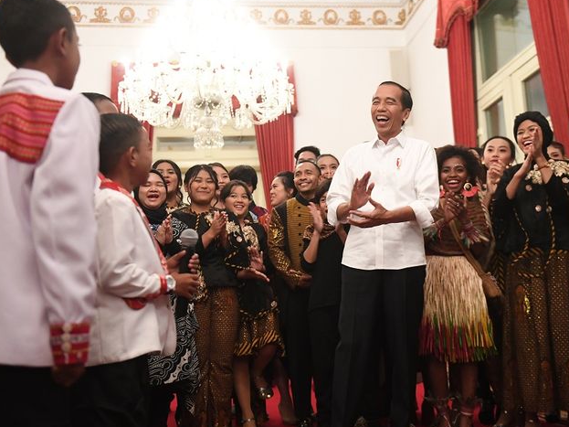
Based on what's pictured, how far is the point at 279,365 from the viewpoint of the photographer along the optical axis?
3.21m

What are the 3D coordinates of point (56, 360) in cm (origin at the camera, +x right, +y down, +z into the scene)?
(-42, 27, 108)

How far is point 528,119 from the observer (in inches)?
105

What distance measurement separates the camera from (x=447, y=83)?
628 cm

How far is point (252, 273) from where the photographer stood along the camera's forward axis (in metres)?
2.85

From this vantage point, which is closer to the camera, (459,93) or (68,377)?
(68,377)

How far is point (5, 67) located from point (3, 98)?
6300mm

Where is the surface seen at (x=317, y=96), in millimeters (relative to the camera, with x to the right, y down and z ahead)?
(398, -1416, 7155)

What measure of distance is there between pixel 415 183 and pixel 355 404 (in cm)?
87

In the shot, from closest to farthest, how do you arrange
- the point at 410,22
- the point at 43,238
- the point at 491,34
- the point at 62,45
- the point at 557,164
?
the point at 43,238 → the point at 62,45 → the point at 557,164 → the point at 491,34 → the point at 410,22

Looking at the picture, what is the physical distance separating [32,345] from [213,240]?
1.69m

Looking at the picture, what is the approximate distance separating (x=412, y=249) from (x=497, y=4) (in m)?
4.15

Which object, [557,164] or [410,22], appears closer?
[557,164]

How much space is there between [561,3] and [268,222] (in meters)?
2.67

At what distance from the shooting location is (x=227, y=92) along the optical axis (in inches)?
193

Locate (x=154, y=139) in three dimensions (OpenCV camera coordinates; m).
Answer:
(-1.56, -0.89, 7.07)

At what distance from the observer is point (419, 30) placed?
22.8ft

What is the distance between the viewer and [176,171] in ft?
10.6

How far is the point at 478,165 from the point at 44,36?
2061 mm

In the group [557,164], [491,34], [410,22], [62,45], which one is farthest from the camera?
[410,22]

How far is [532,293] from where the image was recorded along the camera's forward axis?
8.43 ft

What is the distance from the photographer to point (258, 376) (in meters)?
3.05
